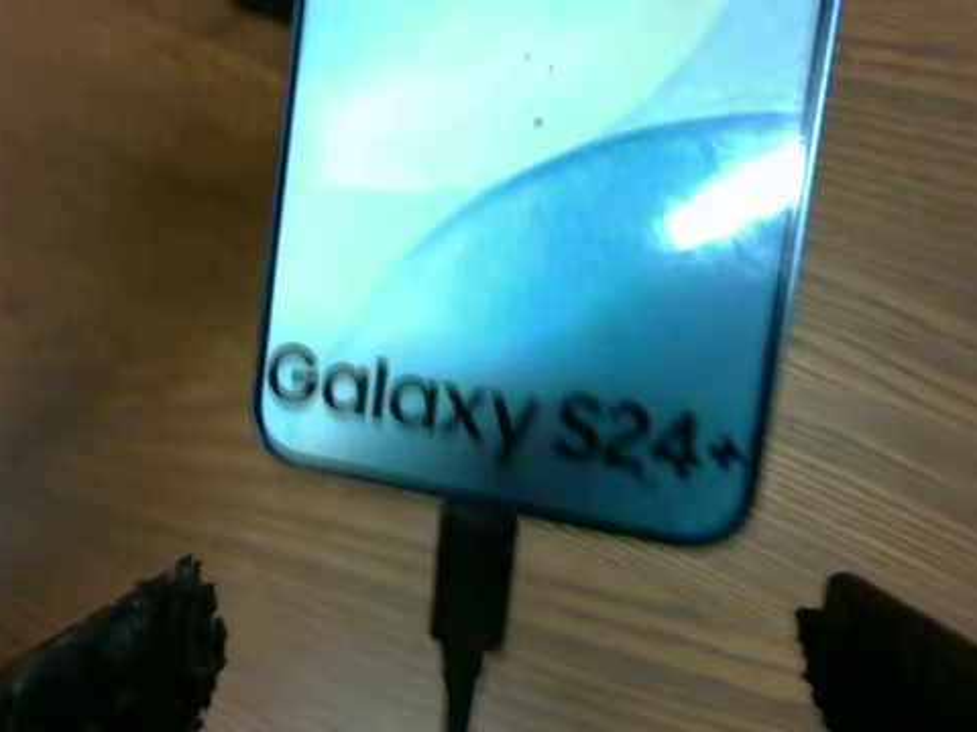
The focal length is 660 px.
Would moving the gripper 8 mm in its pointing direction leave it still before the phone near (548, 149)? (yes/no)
Yes
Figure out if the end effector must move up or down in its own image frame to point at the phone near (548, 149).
Up
